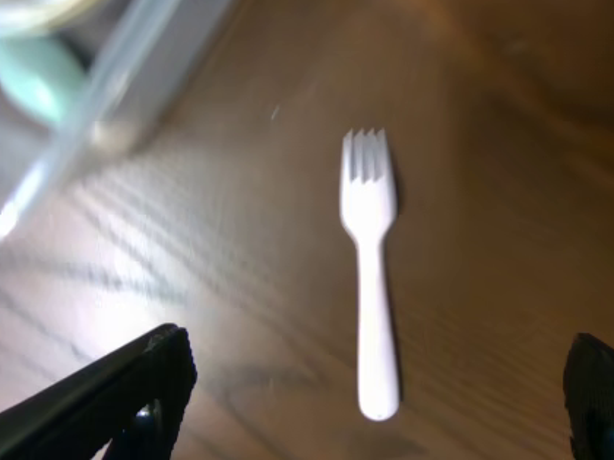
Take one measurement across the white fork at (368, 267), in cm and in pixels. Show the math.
Actual span ≈ 15.8 cm
Endpoints: (367, 133), (371, 420)
Span in pixels = √((371 - 367)² + (420 - 133)²) = 287 px
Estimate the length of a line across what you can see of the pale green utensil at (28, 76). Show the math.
Actual span ≈ 3.5 cm
Endpoints: (8, 97), (62, 42)
Span in pixels = √((62 - 8)² + (97 - 42)²) = 77 px
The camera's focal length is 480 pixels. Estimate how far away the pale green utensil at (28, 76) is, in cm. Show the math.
Distance = focal length · actual span / span in pixels = 480 · 3.5 / 77 = 21.8 cm
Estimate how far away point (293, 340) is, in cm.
25.8
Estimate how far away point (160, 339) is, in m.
0.084
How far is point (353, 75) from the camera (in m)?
0.233
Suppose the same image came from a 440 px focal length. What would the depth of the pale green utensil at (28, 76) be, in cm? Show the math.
Distance = focal length · actual span / span in pixels = 440 · 3.5 / 77 = 20.0 cm
